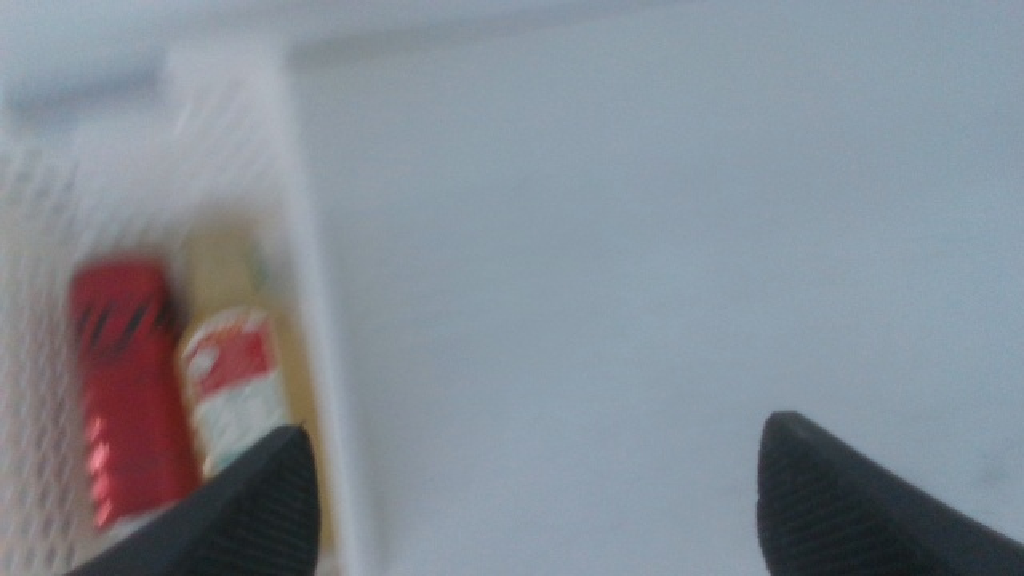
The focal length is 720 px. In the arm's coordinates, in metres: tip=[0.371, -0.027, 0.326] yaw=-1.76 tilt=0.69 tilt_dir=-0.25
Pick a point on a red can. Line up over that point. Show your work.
Red can: at (144, 469)
Going straight down, the gripper lands at: (509, 503)
Offset right in the image ≈ -0.177 m
Offset up in the image ≈ 0.023 m
Image right, in the arm's axes = (cos(yaw), sin(yaw)) = (cos(-1.76), sin(-1.76)) = (-0.188, -0.982)
Image up, in the arm's axes = (-sin(yaw), cos(yaw)) = (0.982, -0.188)
Move = offset right × image right + offset up × image up = -0.177 × (-0.188, -0.982) + 0.023 × (0.982, -0.188) = (0.056, 0.169) m
New position = tip + move = (0.371, -0.027) + (0.056, 0.169) = (0.427, 0.142) m
Distance to move = √(0.056² + 0.169²) = 0.178 m
Already lined up (within 0.02 m)? 0.178 ≥ 0.02, so no
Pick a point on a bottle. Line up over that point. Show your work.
Bottle: at (244, 367)
Going straight down, the gripper lands at: (509, 503)
Offset right in the image ≈ -0.134 m
Offset up in the image ≈ 0.072 m
Image right, in the arm's axes = (cos(yaw), sin(yaw)) = (cos(-1.76), sin(-1.76)) = (-0.188, -0.982)
Image up, in the arm's axes = (-sin(yaw), cos(yaw)) = (0.982, -0.188)
Move = offset right × image right + offset up × image up = -0.134 × (-0.188, -0.982) + 0.072 × (0.982, -0.188) = (0.096, 0.118) m
New position = tip + move = (0.371, -0.027) + (0.096, 0.118) = (0.467, 0.091) m
Distance to move = √(0.096² + 0.118²) = 0.152 m
Already lined up (within 0.02 m)? 0.152 ≥ 0.02, so no
